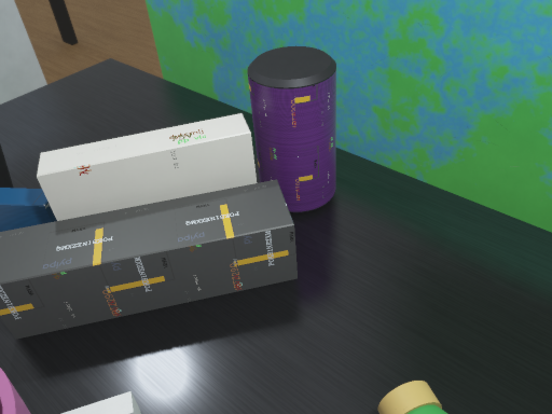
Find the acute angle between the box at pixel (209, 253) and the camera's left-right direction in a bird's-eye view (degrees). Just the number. 12
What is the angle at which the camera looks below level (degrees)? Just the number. 40
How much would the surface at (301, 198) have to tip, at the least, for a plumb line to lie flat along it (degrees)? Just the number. 0
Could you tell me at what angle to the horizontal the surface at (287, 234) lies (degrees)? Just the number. 90
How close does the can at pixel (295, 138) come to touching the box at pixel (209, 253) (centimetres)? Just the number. 2
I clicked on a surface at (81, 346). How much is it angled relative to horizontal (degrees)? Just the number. 0
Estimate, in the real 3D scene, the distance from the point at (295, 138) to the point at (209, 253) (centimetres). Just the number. 11
